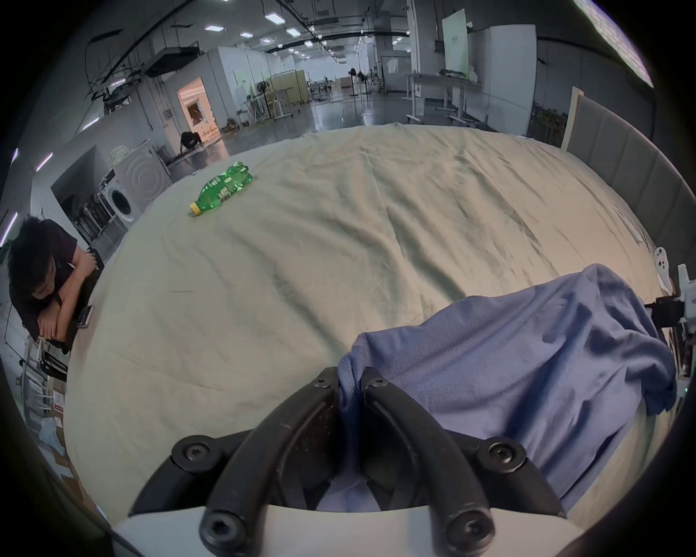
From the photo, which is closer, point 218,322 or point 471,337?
point 471,337

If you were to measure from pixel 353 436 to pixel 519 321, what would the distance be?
165 mm

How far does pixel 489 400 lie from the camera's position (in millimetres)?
113

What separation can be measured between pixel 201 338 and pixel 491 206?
1.397 feet

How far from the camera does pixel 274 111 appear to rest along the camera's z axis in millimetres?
3736

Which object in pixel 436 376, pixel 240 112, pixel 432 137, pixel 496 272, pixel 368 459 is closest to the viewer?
pixel 368 459

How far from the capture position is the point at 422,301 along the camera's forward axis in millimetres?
181

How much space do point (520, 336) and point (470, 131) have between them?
734 mm

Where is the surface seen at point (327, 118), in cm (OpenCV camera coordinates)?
(-37.4, -292.3, 299.2)

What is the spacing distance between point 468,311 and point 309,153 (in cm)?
50.2

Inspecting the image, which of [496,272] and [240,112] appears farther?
[240,112]

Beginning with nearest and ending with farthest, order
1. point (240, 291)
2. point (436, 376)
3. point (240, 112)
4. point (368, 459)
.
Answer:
1. point (368, 459)
2. point (436, 376)
3. point (240, 291)
4. point (240, 112)

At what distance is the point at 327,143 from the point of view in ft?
1.63

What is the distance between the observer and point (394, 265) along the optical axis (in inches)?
8.22

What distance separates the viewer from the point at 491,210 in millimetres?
249

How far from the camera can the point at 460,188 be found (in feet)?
0.94

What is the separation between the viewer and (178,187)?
58.5 centimetres

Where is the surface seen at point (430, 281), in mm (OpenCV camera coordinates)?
(80, 2, 192)

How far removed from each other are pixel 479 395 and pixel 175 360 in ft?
0.98

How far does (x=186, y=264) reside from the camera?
0.872 ft

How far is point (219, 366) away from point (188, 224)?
1.148ft

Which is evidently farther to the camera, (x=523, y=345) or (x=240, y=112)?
(x=240, y=112)

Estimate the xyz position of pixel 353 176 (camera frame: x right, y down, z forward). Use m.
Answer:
(0.010, -0.184, 0.341)
